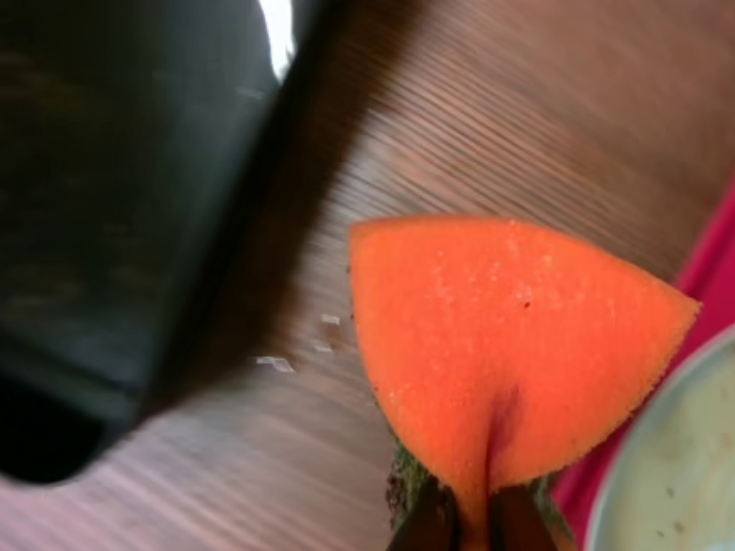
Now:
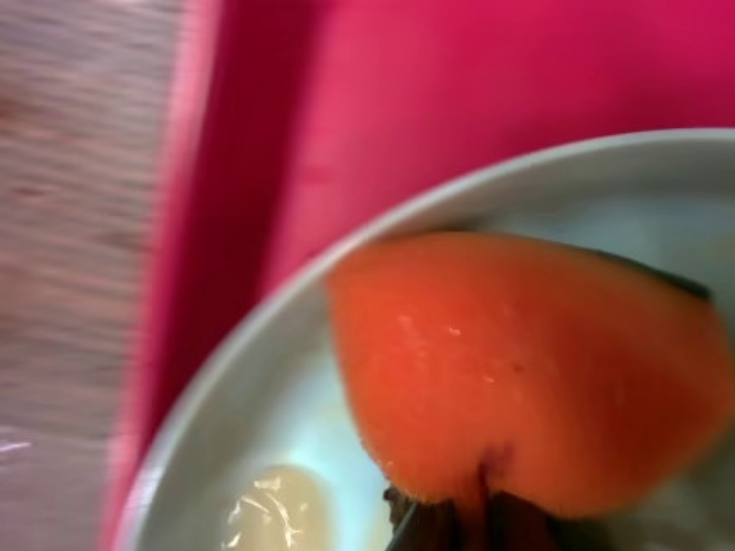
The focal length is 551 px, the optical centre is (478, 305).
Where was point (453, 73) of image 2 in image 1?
out of view
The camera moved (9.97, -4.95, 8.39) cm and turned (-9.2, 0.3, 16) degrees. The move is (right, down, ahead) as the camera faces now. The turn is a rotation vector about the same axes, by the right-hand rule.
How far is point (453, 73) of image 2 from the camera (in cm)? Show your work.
In image 1: out of view, so can't triangulate
Depth by eye ≈ 9.4 cm
